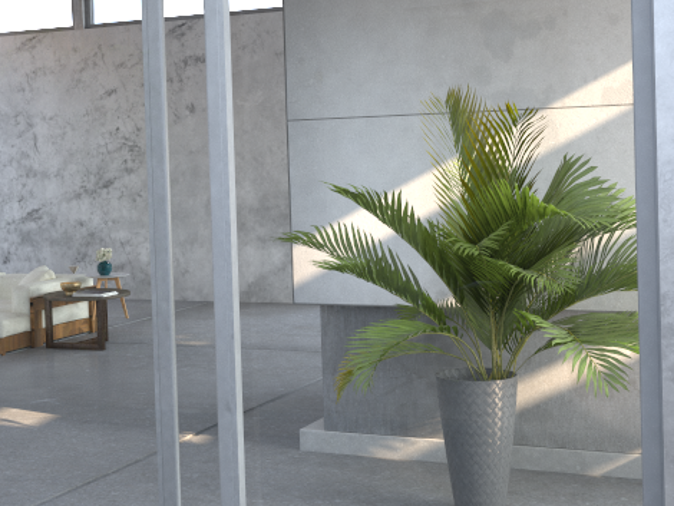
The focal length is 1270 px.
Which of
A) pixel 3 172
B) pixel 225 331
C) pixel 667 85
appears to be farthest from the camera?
pixel 3 172

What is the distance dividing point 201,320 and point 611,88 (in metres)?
1.63

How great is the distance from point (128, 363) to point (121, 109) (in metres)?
0.94

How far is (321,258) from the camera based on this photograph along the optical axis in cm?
447

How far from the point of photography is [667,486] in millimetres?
4007

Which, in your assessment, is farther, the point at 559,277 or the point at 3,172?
the point at 3,172

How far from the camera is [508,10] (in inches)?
163

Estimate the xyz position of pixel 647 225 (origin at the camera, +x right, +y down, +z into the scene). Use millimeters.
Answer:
(953, -87, 4044)

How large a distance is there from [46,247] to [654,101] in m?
2.27

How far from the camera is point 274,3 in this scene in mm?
4455

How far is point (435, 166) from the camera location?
4.29 m

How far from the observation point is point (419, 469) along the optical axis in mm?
4404

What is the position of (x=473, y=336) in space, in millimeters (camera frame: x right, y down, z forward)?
(448, 273, 4292)

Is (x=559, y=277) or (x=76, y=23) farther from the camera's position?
(x=76, y=23)

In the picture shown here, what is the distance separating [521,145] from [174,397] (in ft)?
5.08

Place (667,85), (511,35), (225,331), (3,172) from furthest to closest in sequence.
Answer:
(3,172), (225,331), (511,35), (667,85)

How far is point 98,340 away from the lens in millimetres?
4744

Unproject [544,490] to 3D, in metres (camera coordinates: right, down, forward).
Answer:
(0.66, 0.77, 4.25)

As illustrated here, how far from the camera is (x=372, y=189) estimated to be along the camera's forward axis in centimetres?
438

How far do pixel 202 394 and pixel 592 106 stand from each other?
1.69m

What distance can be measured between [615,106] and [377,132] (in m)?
0.79

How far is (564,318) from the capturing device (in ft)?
13.7

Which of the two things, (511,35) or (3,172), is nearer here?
(511,35)
